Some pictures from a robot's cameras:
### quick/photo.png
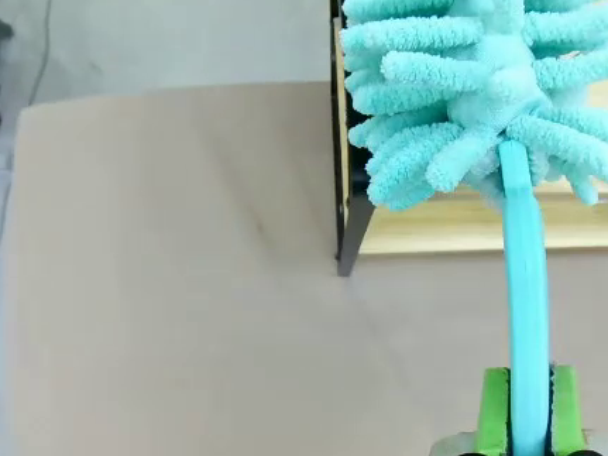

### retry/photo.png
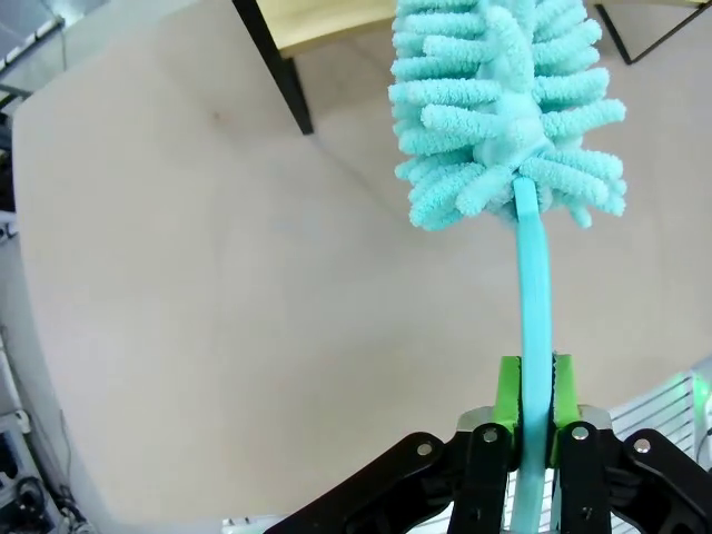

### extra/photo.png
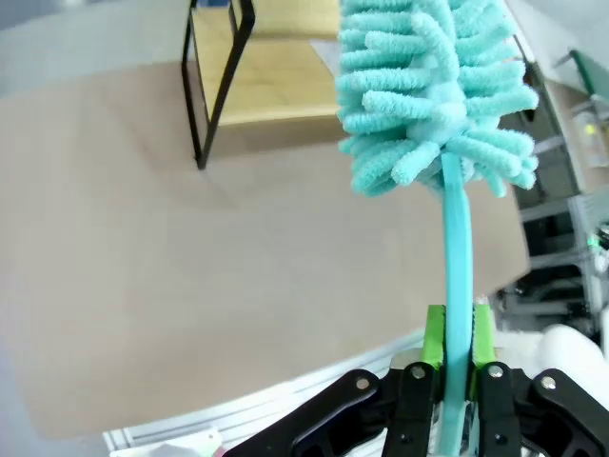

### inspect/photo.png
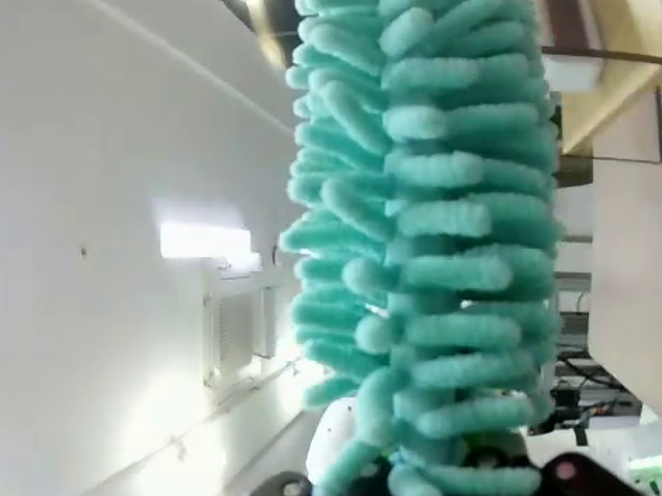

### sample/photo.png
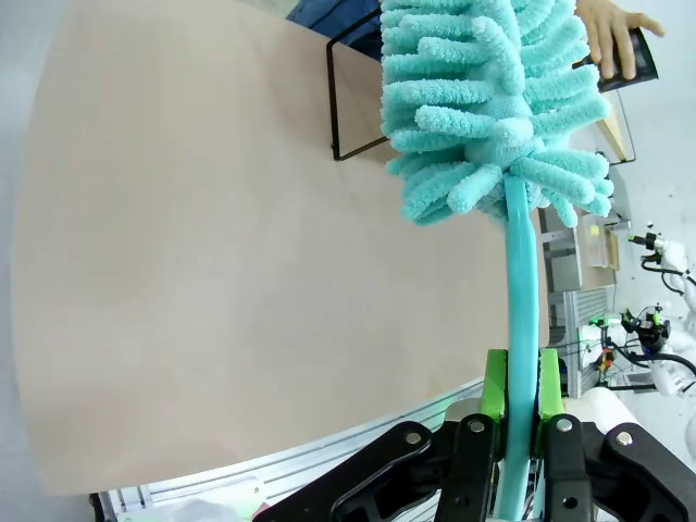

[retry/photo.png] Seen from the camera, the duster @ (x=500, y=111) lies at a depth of 0.115m.
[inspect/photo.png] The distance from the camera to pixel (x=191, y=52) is 2.590m.
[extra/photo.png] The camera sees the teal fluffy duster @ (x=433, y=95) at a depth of 0.114m.
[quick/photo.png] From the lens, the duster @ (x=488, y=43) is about 0.119m away.
